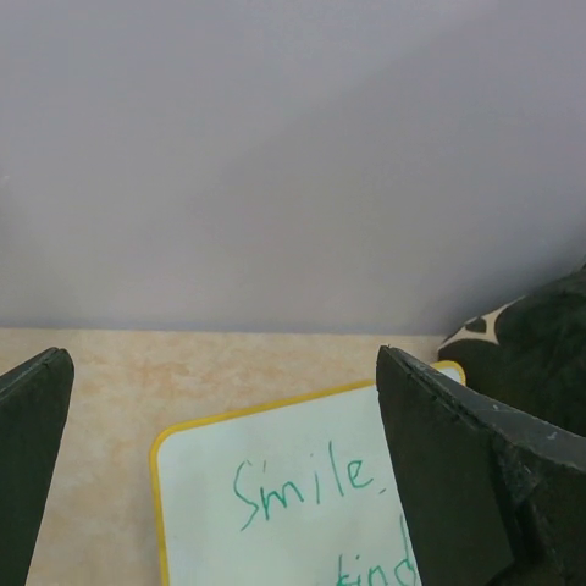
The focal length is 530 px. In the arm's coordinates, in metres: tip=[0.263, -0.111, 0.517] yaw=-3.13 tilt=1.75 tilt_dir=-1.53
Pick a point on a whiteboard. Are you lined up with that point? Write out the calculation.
Whiteboard: pixel (274, 476)
Going straight down, the gripper lands: below the image
Offset right in the image ≈ 0.104 m
Offset up in the image ≈ 0.160 m
Image right, in the arm's axes = (cos(yaw), sin(yaw)) = (cos(-3.13), sin(-3.13)) = (-1.000, -0.012)
Image up, in the arm's axes = (-sin(yaw), cos(yaw)) = (0.012, -1.000)
Move = offset right * image right + offset up * image up = 0.104 * (-1.000, -0.012) + 0.160 * (0.012, -1.000) = (-0.102, -0.161) m
New position = tip + move = (0.263, -0.111) + (-0.102, -0.161) = (0.161, -0.272) m
Distance to move = sqrt((-0.102)^2 + (-0.161)^2) = 0.191 m
Lined up (within 0.02 m)? 0.191 >= 0.02, so no
